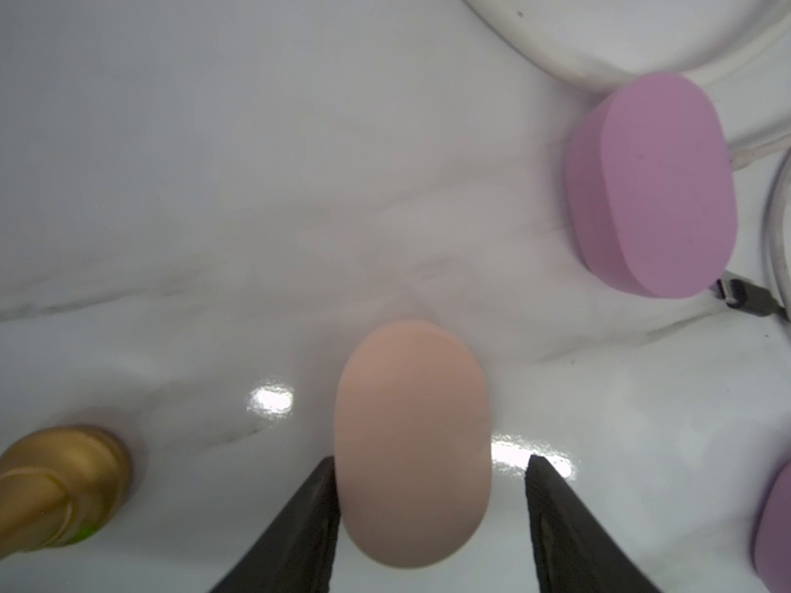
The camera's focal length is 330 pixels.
gripper-frame offset to the peach headset case at (413, 451)?
Answer:
Left: 0.6 cm, up: 1.7 cm, back: 0.5 cm
